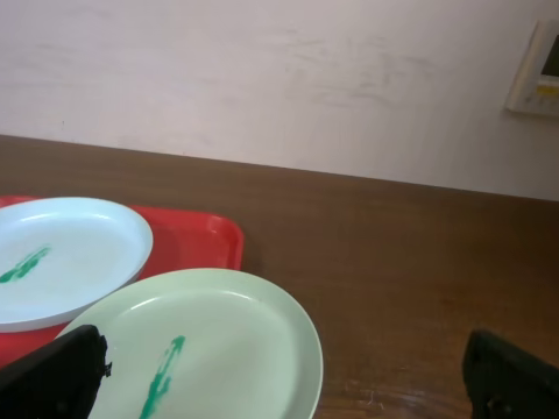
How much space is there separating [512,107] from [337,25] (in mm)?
295

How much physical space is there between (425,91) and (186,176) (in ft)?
1.245

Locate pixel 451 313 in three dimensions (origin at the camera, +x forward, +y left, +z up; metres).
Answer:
(0.367, -0.168, -0.102)

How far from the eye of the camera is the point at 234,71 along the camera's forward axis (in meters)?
0.560

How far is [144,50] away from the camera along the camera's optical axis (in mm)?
550

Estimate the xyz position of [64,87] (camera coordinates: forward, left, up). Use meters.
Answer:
(0.581, 0.332, 0.188)

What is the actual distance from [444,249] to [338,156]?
0.757 ft

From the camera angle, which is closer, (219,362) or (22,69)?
(219,362)

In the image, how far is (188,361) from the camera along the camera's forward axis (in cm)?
27.2

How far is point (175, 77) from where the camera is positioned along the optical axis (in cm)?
56.7

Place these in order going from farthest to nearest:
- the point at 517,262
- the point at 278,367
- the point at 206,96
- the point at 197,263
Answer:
the point at 206,96
the point at 517,262
the point at 197,263
the point at 278,367

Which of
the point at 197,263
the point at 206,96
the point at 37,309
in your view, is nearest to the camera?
the point at 37,309

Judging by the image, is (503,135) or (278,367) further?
(503,135)

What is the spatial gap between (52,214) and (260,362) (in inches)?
11.47

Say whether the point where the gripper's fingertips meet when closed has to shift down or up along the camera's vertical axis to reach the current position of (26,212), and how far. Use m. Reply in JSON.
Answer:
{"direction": "up", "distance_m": 0.031}

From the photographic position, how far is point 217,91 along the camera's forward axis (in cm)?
57.5

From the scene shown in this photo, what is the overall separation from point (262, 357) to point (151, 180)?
0.347 m

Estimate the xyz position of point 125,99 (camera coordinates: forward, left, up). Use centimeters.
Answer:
(58.7, 24.0, 17.1)

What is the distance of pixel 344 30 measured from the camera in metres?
0.528

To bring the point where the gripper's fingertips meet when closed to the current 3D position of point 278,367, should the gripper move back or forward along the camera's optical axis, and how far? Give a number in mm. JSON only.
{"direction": "forward", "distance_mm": 170}

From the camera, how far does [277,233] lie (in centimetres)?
45.7

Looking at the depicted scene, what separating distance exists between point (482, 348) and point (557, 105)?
0.633 m

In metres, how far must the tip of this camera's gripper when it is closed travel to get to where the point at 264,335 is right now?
0.205

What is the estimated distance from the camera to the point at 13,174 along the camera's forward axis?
0.508 m

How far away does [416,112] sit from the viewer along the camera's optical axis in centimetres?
57.9

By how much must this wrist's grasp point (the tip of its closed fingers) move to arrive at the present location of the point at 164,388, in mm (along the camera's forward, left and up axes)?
(159, 78, -86)

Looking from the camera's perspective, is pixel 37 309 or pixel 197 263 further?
pixel 197 263
